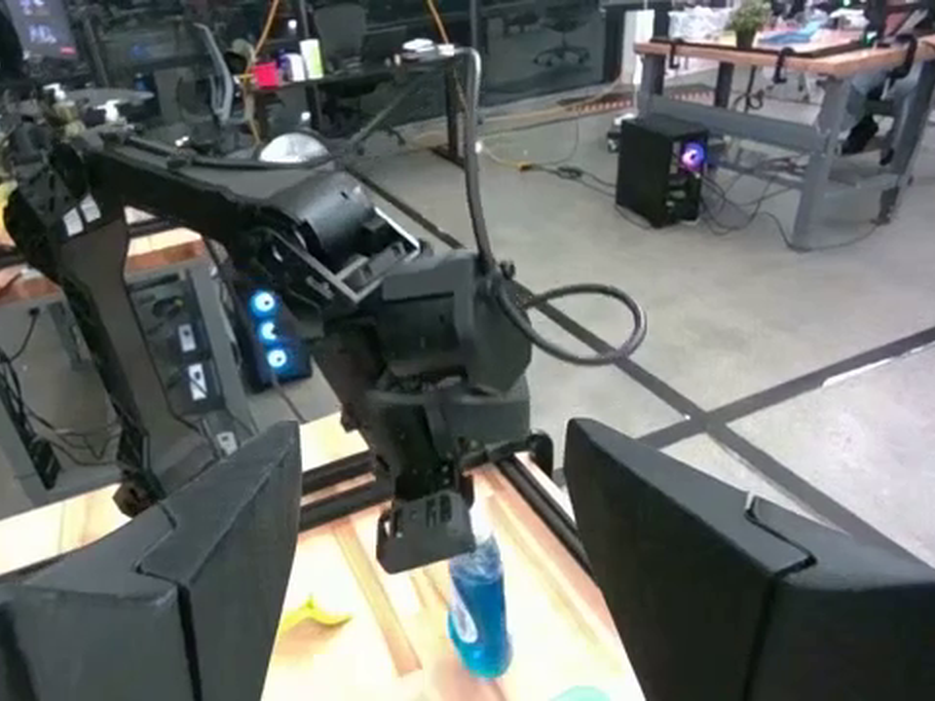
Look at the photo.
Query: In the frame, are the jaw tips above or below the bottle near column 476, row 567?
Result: above
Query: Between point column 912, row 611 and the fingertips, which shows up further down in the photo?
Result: point column 912, row 611
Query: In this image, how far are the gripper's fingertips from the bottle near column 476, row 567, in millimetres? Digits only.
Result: 409
